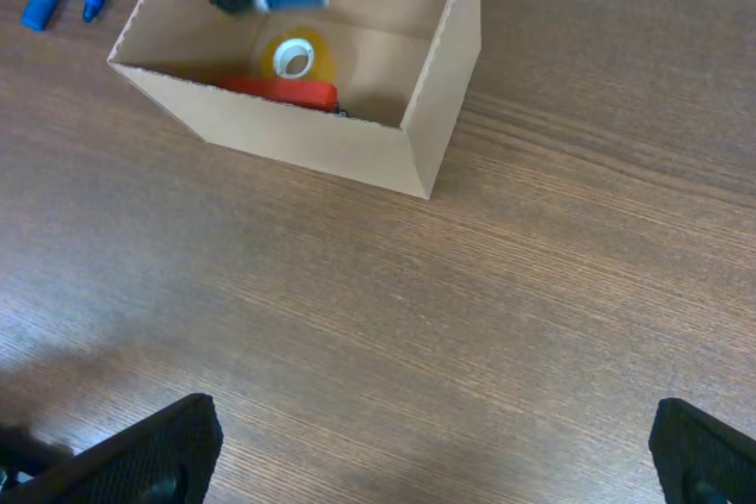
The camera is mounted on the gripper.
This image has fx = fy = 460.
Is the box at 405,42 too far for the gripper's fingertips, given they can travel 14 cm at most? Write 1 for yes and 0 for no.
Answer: 1
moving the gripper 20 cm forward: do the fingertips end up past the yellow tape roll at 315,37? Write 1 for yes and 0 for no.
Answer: 0
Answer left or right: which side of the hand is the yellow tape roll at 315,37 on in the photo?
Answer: left
